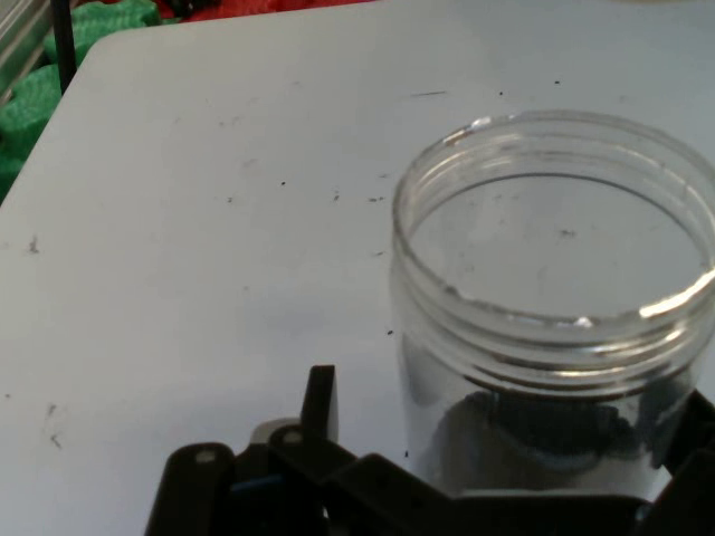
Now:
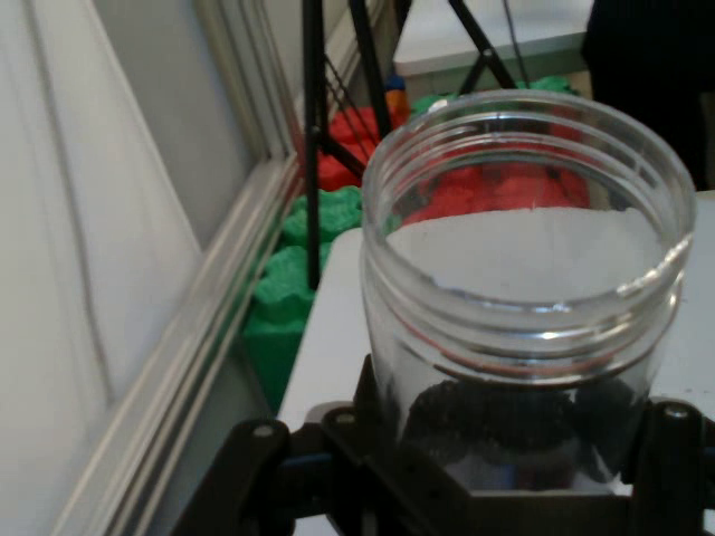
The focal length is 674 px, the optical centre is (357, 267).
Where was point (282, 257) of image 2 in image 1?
[37, 77]
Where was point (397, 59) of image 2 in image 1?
out of view
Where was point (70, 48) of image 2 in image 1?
out of view
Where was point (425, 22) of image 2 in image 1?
out of view
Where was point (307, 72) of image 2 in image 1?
out of view
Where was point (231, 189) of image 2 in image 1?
out of view
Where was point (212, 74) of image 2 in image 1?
out of view
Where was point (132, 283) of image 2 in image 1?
out of view
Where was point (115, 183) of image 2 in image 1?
out of view
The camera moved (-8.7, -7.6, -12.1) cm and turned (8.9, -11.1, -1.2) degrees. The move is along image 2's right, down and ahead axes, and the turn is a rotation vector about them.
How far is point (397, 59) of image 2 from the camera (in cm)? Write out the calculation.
Same point in image 1: out of view, so can't triangulate
Depth by eye ≈ 132.5 cm
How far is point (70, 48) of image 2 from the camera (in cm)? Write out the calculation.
Same point in image 1: out of view, so can't triangulate
Depth by eye ≈ 70.1 cm
